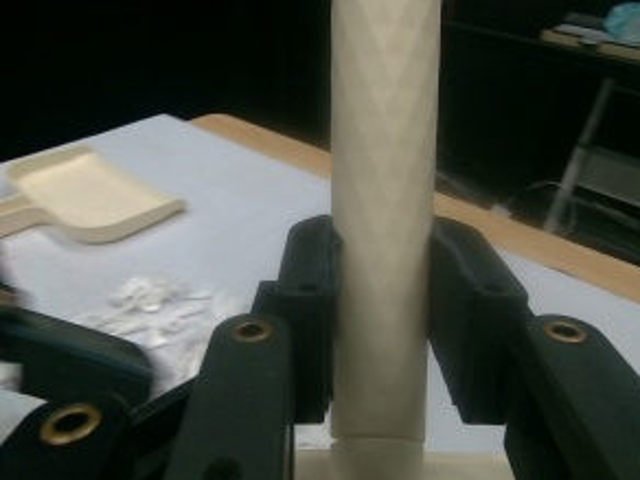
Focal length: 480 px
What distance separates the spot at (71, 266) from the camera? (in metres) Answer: 0.389 m
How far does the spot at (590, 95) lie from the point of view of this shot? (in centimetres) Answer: 143.1 cm
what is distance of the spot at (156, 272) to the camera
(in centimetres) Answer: 38.8 cm
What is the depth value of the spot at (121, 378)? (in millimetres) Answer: 108 mm
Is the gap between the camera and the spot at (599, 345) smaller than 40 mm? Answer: nope
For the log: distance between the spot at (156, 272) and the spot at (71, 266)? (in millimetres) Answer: 68 mm
